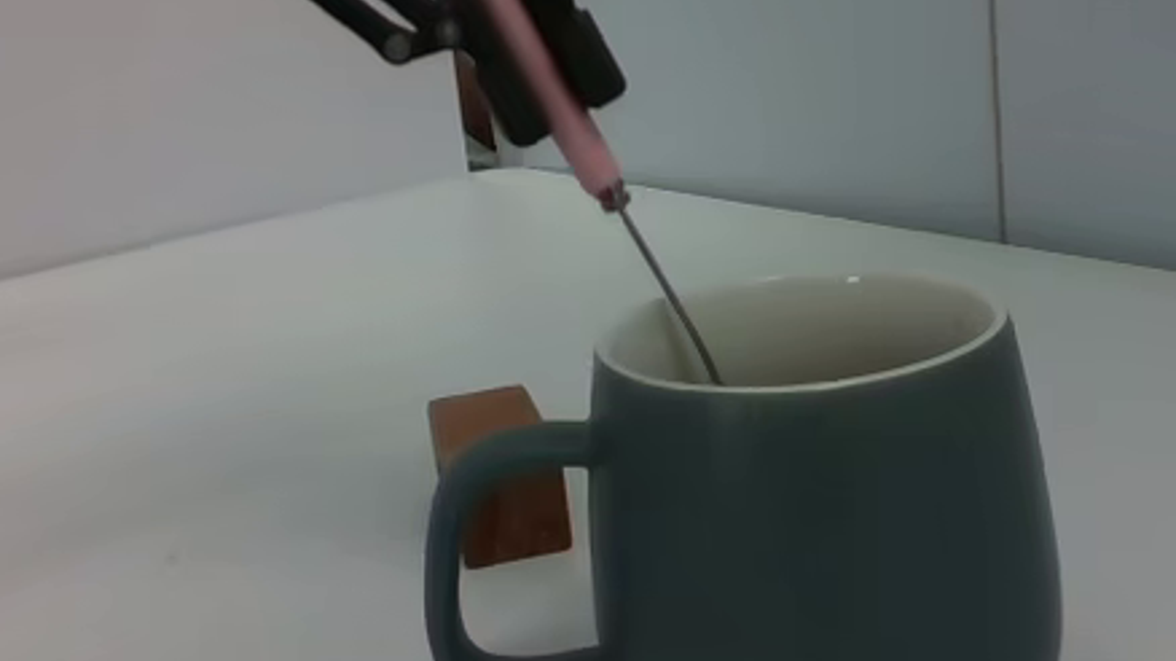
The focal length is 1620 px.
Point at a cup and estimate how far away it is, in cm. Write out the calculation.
Position in the image: (830, 565)
Endpoints: (428, 552), (1053, 552)
Size in the image = 1053 − 428 = 625 px
Physical size ≈ 11.8 cm
Distance from the camera = focal length × physical size ÷ size in the image = 1620 × 11.8 ÷ 625 = 30.6 cm
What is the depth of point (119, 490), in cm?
51.6
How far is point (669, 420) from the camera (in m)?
0.285
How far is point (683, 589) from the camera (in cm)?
29.2
